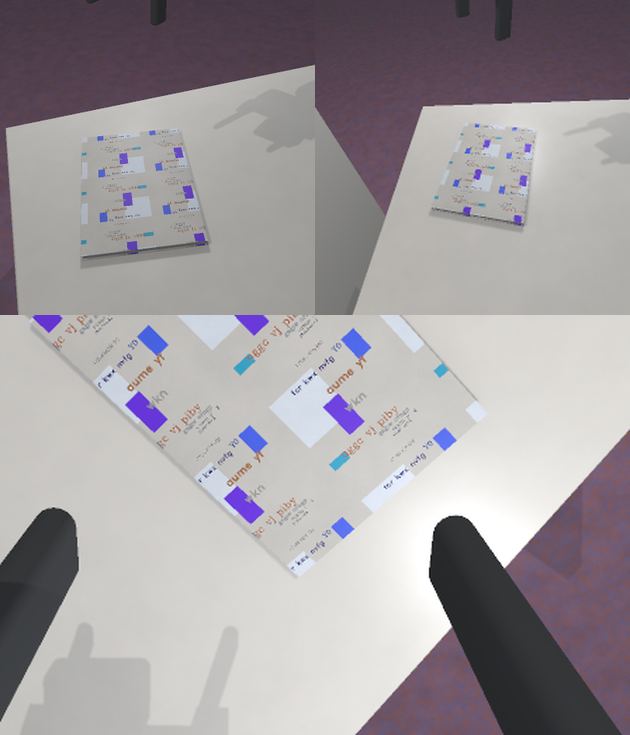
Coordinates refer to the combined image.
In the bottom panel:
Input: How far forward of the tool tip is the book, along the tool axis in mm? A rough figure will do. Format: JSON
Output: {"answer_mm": 268}
